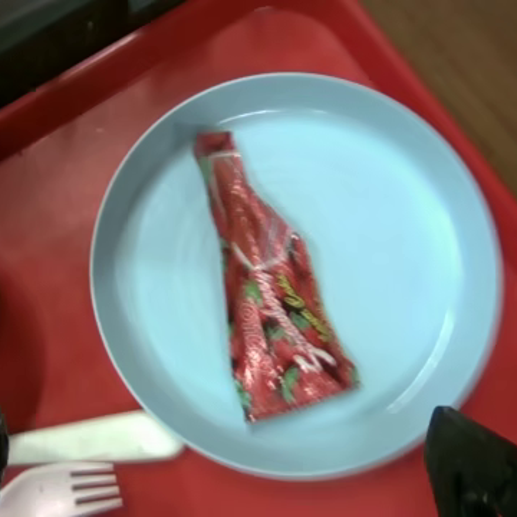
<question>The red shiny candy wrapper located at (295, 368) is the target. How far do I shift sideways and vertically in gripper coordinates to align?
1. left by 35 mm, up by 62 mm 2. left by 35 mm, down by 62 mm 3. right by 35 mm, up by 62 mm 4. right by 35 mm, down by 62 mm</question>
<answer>4</answer>
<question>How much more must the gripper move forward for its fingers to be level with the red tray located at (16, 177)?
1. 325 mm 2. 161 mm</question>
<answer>2</answer>
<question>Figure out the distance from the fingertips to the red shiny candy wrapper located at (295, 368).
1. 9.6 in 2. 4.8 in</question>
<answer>2</answer>
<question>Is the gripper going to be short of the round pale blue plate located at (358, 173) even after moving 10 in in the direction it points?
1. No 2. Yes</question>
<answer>1</answer>
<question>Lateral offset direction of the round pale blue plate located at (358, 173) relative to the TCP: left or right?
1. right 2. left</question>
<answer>1</answer>
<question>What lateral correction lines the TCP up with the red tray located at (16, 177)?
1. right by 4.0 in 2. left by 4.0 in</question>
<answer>2</answer>
